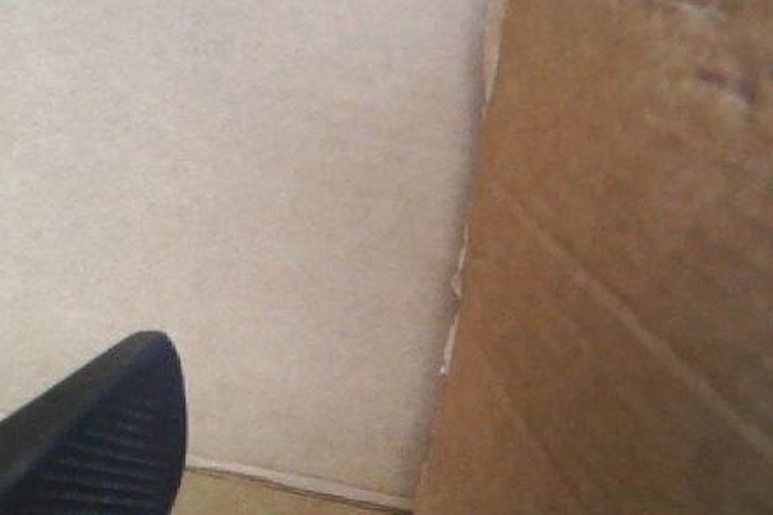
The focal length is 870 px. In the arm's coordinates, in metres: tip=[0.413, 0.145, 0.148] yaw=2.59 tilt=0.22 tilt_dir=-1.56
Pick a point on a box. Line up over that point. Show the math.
Box: pixel (722, 223)
Going straight down, the gripper lands at: (496, 333)
Error right in the image ≈ 0.027 m
Error up in the image ≈ 0.030 m
Image right, in the arm's axes = (cos(yaw), sin(yaw)) = (cos(2.59), sin(2.59)) = (-0.852, 0.524)
Image up, in the arm's axes = (-sin(yaw), cos(yaw)) = (-0.524, -0.852)
Move = error right × image right + error up × image up = 0.027 × (-0.852, 0.524) + 0.030 × (-0.524, -0.852) = (-0.039, -0.011) m
New position = tip + move = (0.413, 0.145) + (-0.039, -0.011) = (0.374, 0.134) m
Distance to move = √((-0.039)² + (-0.011)²) = 0.041 m
Already lined up (within 0.02 m)? 0.041 ≥ 0.02, so no
